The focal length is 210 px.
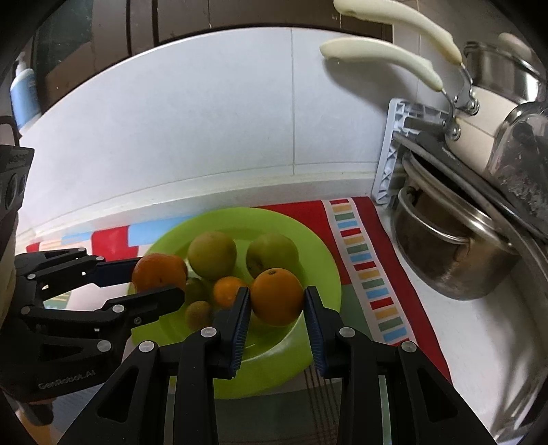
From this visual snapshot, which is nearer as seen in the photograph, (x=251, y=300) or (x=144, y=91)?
(x=251, y=300)

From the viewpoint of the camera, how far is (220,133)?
226 mm

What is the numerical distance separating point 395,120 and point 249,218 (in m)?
0.222

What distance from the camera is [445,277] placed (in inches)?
6.64

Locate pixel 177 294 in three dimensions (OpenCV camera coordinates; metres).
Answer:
(-0.063, 0.038, 0.119)

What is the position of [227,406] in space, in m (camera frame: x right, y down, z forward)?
(-0.040, 0.136, 0.124)

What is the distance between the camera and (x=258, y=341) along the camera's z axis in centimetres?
16.2

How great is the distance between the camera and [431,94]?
200 millimetres

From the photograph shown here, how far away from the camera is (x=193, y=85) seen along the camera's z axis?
17.7 cm

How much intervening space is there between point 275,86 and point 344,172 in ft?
0.502

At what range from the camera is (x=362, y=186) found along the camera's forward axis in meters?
0.287

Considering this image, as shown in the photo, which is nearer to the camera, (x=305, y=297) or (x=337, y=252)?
(x=305, y=297)

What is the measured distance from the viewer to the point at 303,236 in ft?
0.763

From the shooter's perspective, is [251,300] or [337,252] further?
[337,252]

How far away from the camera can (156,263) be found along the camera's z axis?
12.6cm

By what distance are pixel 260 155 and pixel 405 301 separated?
0.242 metres

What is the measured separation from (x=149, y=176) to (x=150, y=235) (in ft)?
0.272

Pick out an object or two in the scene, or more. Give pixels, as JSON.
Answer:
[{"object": "blue-and-white pump bottle", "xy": [22, 92]}]
